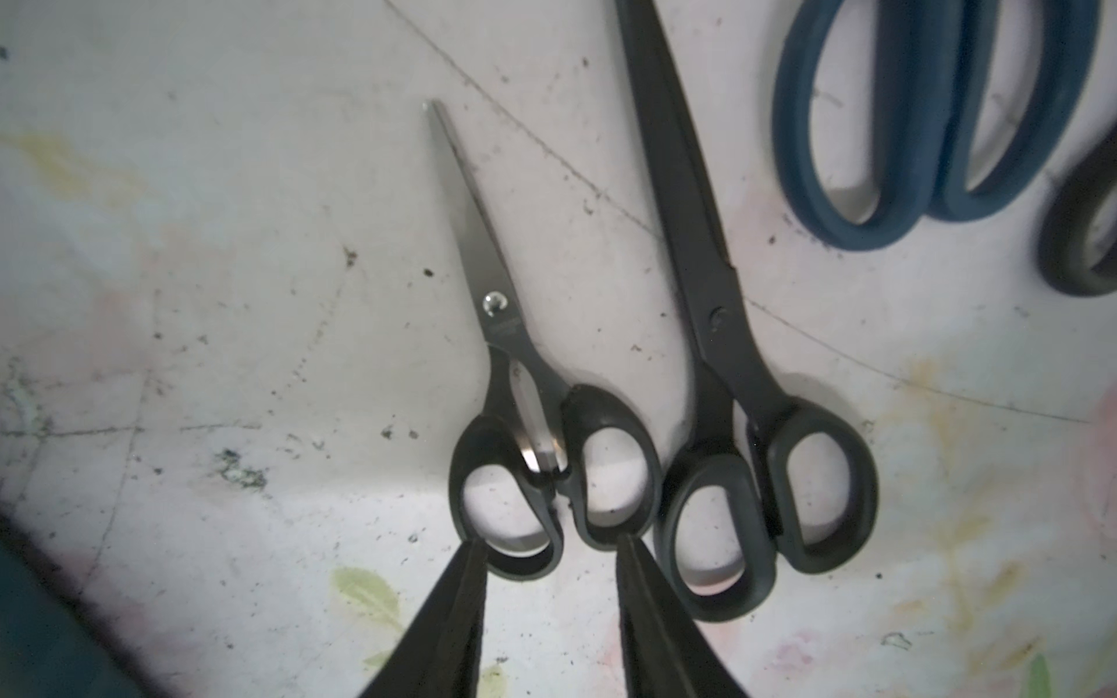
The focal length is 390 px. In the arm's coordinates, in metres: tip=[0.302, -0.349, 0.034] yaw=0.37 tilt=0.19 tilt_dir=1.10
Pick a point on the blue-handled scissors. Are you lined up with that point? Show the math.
Blue-handled scissors: at (936, 37)
Where the gripper would land: (545, 514)
Gap right in the image: about 0.075 m
Gap up in the image: about 0.105 m
Image right, in the arm's axes = (cos(yaw), sin(yaw)) = (cos(0.37), sin(0.37)) = (0.932, 0.362)
Image up, in the arm's axes = (-sin(yaw), cos(yaw)) = (-0.362, 0.932)
Move = gap right * image right + gap up * image up = 0.075 * (0.932, 0.362) + 0.105 * (-0.362, 0.932) = (0.032, 0.125) m
New position = tip + move = (0.302, -0.349) + (0.032, 0.125) = (0.334, -0.224) m
Distance to move = sqrt(0.032^2 + 0.125^2) = 0.129 m
Lined up (within 0.02 m)? 0.129 >= 0.02, so no
